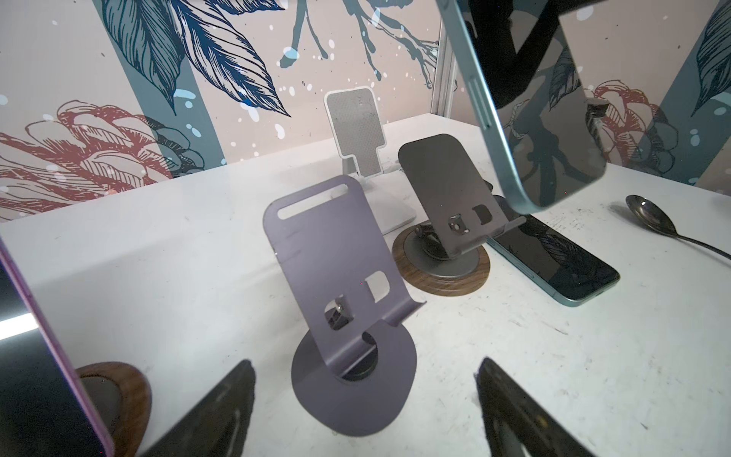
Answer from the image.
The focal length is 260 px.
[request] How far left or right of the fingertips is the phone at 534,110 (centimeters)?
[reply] right: 6.4 cm
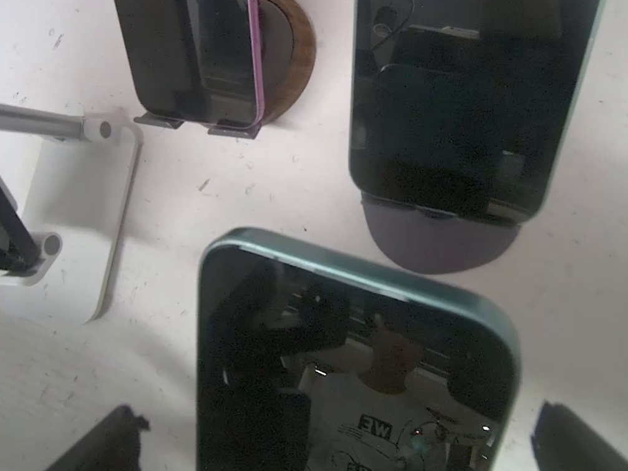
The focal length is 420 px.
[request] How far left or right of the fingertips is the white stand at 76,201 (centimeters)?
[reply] left: 16.1 cm
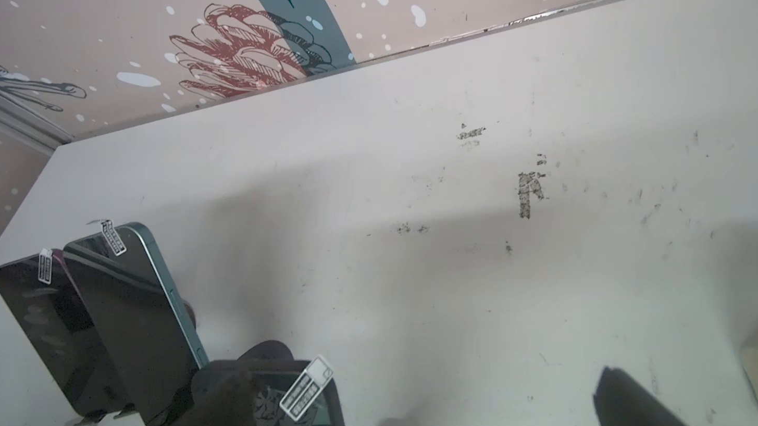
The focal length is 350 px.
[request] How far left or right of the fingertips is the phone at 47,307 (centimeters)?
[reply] left: 31.8 cm
